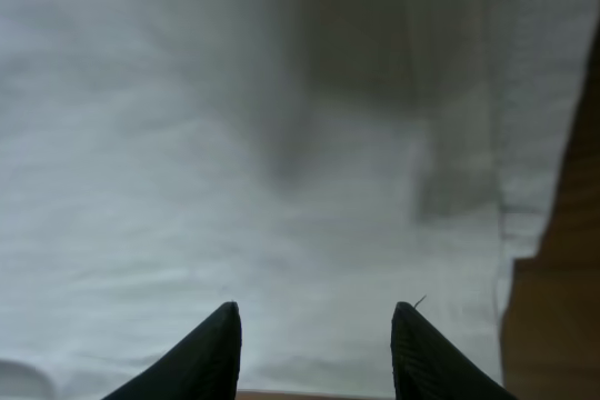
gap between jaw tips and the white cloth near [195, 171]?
6.7 centimetres, roughly.
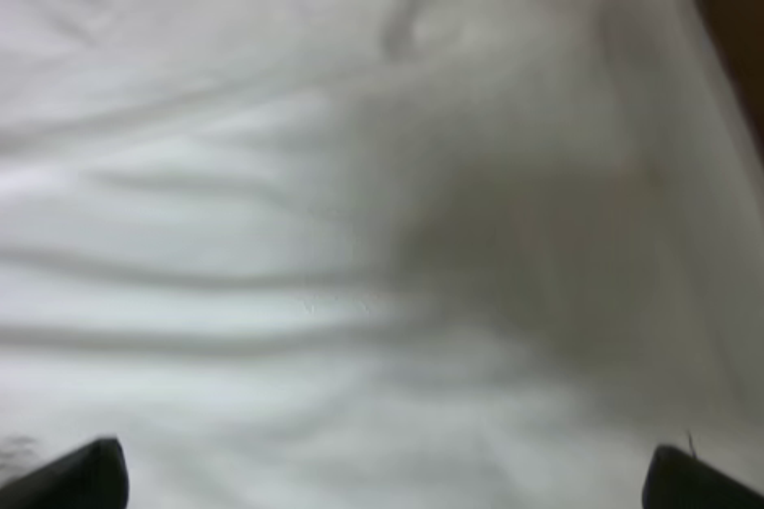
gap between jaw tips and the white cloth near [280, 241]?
13.6 centimetres, roughly.
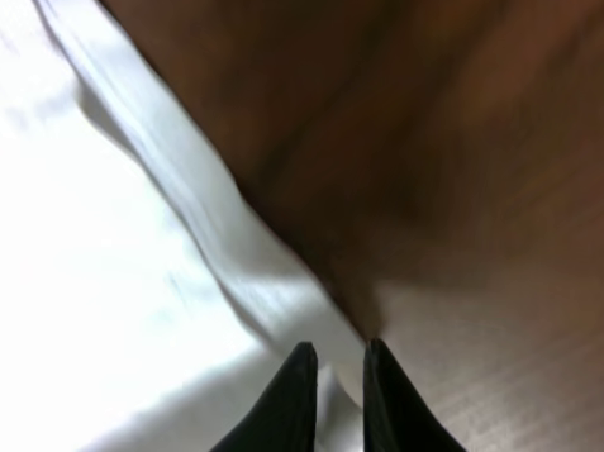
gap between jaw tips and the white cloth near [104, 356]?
9.5 centimetres, roughly.
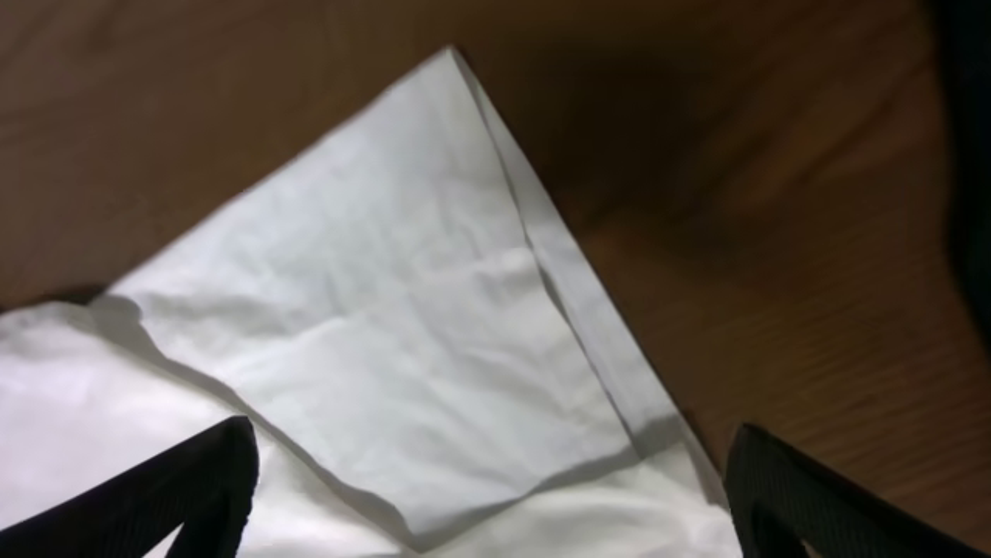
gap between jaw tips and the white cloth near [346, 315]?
18.1 centimetres, roughly.
